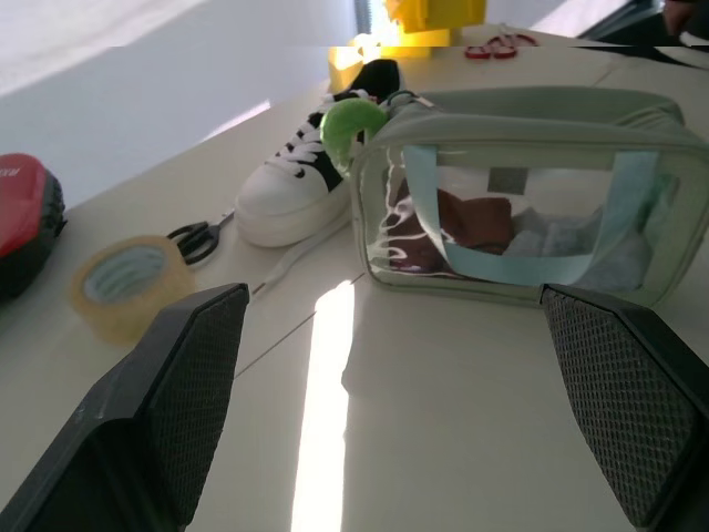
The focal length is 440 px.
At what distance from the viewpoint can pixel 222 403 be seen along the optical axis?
8.2cm

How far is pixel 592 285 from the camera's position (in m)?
0.336

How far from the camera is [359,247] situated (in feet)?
1.272

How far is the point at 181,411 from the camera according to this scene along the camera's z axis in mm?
67

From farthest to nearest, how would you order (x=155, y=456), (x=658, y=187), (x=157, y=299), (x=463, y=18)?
(x=463, y=18)
(x=157, y=299)
(x=658, y=187)
(x=155, y=456)

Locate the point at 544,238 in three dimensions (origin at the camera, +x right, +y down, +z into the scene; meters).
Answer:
(0.142, -0.022, 0.327)

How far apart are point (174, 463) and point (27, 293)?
1.654 ft

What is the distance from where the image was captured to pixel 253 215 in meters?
0.437

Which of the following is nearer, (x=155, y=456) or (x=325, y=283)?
(x=155, y=456)

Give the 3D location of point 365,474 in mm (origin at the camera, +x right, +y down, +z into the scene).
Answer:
(7, 136, 288)

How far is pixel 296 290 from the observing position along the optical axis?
415 millimetres

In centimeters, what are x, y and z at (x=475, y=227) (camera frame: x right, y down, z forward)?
(9.4, -3.1, 34.1)

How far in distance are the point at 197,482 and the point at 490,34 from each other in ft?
3.058

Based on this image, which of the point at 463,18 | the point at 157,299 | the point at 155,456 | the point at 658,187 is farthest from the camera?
the point at 463,18

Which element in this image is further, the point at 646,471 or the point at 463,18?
the point at 463,18

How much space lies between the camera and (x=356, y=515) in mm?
269

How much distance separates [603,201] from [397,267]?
6.46 inches

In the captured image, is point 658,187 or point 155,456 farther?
point 658,187

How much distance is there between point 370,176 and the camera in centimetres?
33.8

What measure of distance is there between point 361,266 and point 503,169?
0.171 m

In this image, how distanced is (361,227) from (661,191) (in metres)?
0.213

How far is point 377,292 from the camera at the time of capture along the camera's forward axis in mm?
405

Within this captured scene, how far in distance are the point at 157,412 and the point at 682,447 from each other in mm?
73
